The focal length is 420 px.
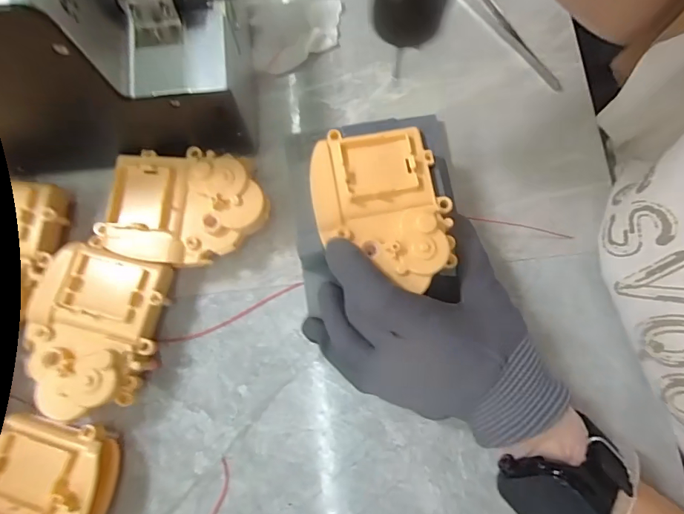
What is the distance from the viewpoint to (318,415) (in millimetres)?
269

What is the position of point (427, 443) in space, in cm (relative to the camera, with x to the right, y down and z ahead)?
(5.4, 11.7, 26.6)

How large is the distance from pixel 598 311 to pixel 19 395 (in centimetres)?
37.7

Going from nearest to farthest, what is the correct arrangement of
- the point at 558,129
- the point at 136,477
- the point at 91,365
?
the point at 91,365
the point at 136,477
the point at 558,129

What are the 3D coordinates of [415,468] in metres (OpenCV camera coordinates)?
(0.045, 0.131, 0.263)

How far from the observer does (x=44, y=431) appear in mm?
241

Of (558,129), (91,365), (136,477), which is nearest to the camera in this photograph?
(91,365)

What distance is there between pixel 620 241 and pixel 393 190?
0.147 m

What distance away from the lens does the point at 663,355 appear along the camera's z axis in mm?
245

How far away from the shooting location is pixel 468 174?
0.983ft

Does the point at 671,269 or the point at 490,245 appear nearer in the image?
the point at 671,269

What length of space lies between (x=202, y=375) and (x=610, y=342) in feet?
0.880

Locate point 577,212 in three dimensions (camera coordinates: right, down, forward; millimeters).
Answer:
(164, -31, 295)

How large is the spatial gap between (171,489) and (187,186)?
0.615 ft

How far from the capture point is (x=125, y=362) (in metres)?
0.244

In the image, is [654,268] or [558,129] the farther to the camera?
[558,129]

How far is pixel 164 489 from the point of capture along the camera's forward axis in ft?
0.861

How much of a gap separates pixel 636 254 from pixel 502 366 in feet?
0.380

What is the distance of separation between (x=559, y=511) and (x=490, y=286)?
118 millimetres

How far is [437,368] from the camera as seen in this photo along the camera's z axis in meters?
0.224

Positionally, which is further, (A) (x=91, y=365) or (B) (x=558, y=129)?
(B) (x=558, y=129)

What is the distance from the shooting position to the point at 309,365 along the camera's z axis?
275mm

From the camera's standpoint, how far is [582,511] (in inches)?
8.26
